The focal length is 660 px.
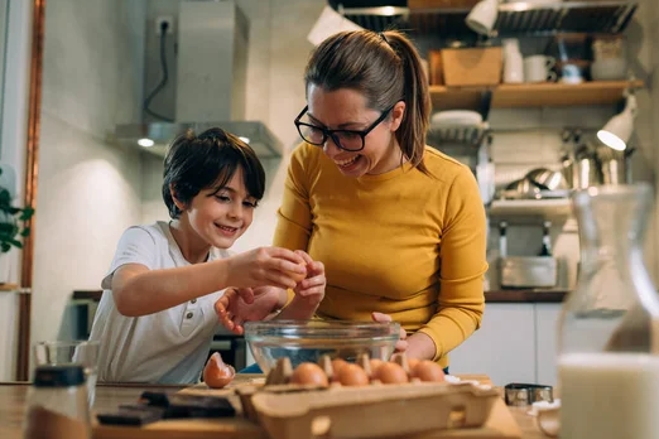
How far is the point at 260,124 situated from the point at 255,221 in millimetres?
651

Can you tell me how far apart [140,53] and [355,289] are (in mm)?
2612

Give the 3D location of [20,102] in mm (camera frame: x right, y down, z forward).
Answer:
(-1160, -439, 2500)

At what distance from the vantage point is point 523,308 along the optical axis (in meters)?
2.61

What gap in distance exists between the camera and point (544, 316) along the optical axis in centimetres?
260

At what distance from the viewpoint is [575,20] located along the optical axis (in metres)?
3.18

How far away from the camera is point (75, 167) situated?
2878 mm

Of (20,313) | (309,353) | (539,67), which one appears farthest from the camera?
(539,67)

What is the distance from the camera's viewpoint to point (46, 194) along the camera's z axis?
8.75 feet

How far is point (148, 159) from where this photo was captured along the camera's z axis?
11.6 ft

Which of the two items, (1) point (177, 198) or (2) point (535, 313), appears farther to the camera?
(2) point (535, 313)

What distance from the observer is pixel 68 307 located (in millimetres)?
2842

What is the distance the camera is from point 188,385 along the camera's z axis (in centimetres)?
109

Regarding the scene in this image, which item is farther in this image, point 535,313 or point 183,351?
point 535,313

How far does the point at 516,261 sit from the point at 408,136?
1.72 meters

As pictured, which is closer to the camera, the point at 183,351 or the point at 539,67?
the point at 183,351

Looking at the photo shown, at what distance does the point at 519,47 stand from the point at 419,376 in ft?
9.32

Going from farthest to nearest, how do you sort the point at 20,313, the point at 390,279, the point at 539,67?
the point at 539,67 > the point at 20,313 > the point at 390,279

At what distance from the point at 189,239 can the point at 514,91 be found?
2023mm

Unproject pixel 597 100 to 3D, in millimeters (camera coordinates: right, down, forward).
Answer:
(1306, -581, 3171)

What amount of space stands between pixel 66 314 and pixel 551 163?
2383 millimetres

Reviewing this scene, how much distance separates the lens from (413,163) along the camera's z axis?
1.46m

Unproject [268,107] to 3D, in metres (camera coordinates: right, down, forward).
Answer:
(-0.32, -0.59, 3.49)
